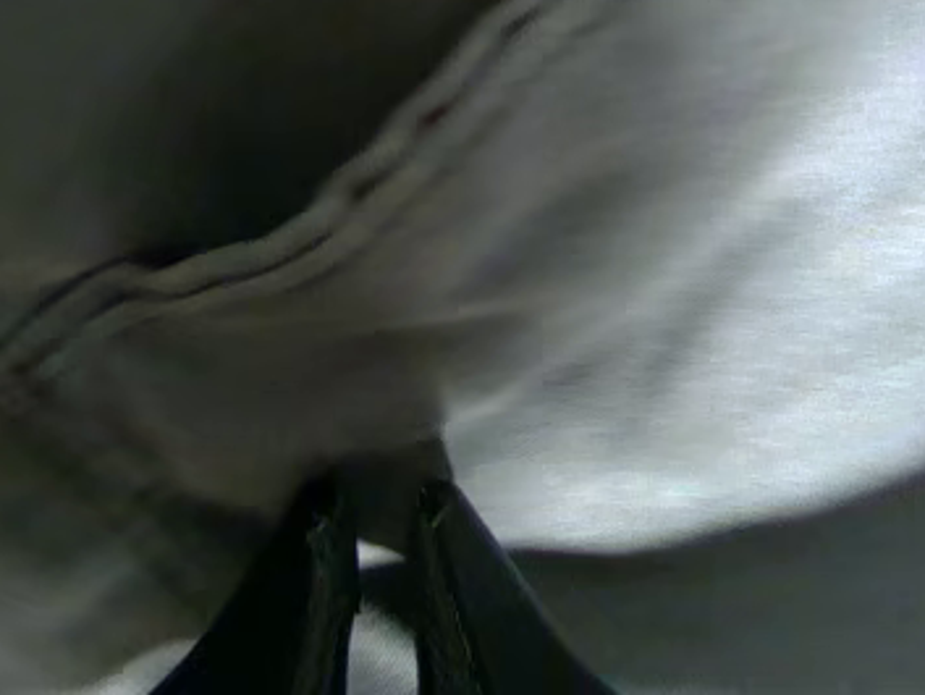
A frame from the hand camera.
the grey cloth at (x=745, y=247) vertical displacement from TCP boresight, wrist camera = up: 1.0 inches
lateral correction for the grey cloth at (x=745, y=247) = right: 1.8 inches
end effector to the grey cloth at (x=745, y=247) axial = 0.8 inches
